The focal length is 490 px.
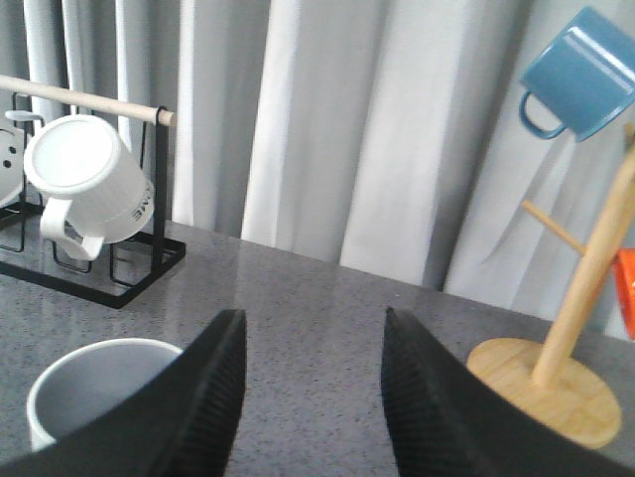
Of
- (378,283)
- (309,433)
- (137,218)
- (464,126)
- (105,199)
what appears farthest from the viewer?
(378,283)

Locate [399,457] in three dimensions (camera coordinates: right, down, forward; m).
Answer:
(0.016, 0.043, 0.092)

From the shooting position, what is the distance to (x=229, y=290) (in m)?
0.53

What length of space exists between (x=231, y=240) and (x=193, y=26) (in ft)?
0.85

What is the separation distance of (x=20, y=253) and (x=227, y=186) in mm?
254

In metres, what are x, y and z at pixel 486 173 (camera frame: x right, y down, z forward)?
(0.191, -0.059, 0.544)

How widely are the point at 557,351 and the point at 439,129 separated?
24.8 cm

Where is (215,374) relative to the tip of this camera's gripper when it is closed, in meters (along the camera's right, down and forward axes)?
(-0.020, -0.007, -0.032)

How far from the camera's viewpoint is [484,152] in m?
0.55

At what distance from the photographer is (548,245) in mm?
542

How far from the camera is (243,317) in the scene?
112mm

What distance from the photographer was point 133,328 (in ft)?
1.46

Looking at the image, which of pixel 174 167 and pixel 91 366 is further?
pixel 174 167

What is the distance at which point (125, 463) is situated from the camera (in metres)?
0.06

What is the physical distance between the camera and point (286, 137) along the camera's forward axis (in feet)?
1.89

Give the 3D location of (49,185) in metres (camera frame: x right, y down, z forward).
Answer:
(-0.209, -0.033, 0.388)

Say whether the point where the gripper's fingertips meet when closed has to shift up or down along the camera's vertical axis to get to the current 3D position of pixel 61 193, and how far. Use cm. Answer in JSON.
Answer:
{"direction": "up", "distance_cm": 5.8}

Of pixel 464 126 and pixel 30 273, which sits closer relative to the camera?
pixel 30 273

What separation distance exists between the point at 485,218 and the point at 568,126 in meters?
0.20

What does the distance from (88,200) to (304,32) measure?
284 mm

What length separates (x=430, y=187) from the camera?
55.6 cm

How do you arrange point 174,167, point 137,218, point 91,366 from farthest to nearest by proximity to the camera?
point 174,167 > point 137,218 > point 91,366

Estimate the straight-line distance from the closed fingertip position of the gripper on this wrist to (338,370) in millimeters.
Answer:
333

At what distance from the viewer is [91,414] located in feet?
0.92

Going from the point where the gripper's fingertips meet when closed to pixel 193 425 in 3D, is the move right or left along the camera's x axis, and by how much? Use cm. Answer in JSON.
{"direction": "left", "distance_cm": 2.0}

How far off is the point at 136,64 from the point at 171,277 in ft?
0.86

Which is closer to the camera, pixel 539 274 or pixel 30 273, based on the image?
pixel 30 273
